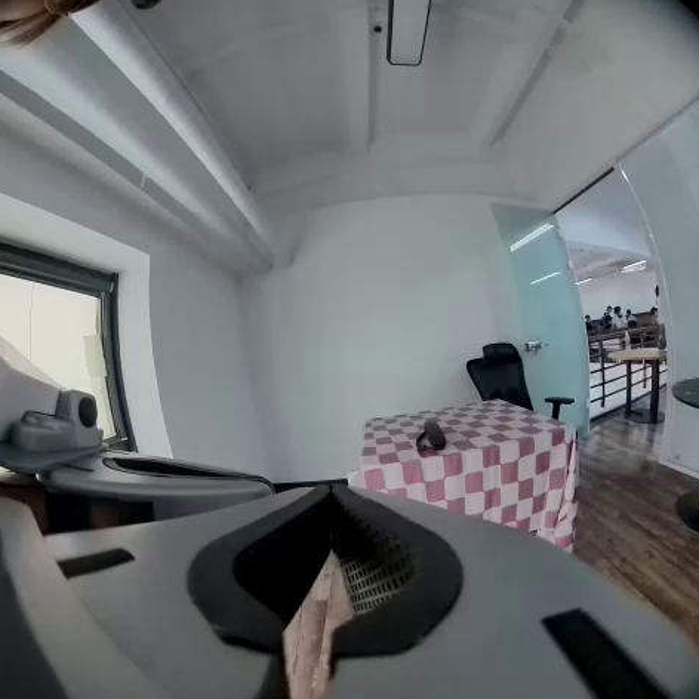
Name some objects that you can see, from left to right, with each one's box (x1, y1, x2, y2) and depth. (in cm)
1. pink checkered tablecloth: [348, 400, 578, 551], 61.3 cm
2. black office chair: [466, 344, 575, 419], 153.4 cm

